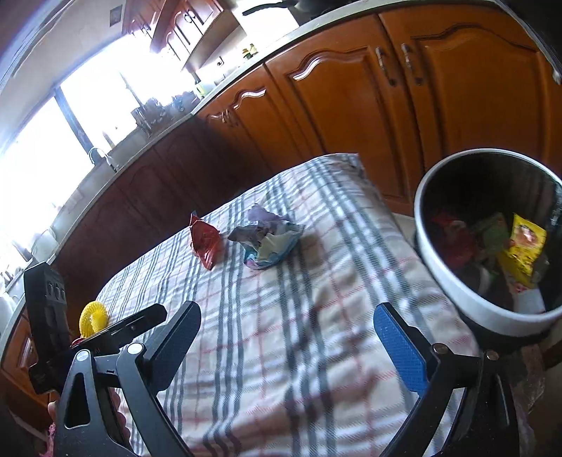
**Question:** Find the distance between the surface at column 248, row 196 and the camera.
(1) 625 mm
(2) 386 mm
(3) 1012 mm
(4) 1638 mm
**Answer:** 2

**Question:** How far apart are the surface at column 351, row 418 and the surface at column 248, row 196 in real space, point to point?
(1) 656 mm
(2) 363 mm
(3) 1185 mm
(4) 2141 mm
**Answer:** 2

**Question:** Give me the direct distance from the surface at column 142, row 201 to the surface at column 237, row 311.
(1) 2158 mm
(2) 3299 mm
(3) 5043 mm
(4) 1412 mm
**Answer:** 4

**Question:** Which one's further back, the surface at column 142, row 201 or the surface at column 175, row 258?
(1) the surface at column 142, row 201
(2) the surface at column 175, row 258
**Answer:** 1

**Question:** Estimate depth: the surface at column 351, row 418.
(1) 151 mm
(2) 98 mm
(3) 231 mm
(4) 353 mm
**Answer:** 2

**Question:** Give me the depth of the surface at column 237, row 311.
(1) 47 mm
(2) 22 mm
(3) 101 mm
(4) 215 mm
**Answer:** 4

